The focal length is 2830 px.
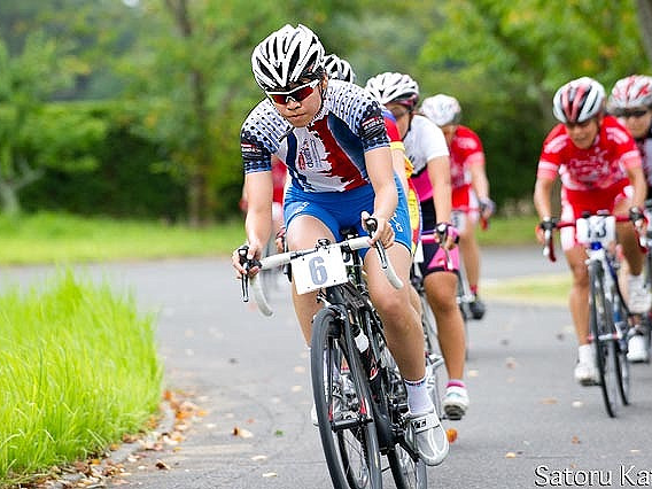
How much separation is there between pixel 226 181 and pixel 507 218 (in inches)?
341

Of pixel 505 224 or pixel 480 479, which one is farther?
pixel 505 224

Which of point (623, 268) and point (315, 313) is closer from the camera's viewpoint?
point (315, 313)

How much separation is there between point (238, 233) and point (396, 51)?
12276 mm

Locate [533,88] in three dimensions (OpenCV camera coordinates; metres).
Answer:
(4.93, -3.70, 67.46)

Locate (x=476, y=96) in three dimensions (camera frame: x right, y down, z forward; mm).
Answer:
(3921, -3832, 73581)

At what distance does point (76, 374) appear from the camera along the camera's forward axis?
15.0 metres

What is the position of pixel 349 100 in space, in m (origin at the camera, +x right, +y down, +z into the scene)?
(0.10, -0.60, 11.85)

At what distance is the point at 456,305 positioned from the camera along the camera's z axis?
16.1m

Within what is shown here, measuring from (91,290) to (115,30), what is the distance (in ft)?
172

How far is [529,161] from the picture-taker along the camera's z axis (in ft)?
248

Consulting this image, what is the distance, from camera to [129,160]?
7285 centimetres

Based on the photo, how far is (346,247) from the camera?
1131cm

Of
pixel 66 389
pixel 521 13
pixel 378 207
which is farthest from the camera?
pixel 521 13

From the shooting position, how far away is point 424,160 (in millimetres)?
16893

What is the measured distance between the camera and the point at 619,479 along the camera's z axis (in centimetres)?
1308

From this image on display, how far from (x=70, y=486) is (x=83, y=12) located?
195 feet

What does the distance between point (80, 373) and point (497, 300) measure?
18.3 meters

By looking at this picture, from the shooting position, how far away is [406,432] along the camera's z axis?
12.3 metres

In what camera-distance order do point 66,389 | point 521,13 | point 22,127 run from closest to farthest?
point 66,389 < point 521,13 < point 22,127

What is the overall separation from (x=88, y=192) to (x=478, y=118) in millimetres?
10311

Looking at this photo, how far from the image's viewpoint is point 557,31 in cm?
5671

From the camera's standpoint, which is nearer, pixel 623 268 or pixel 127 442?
pixel 127 442
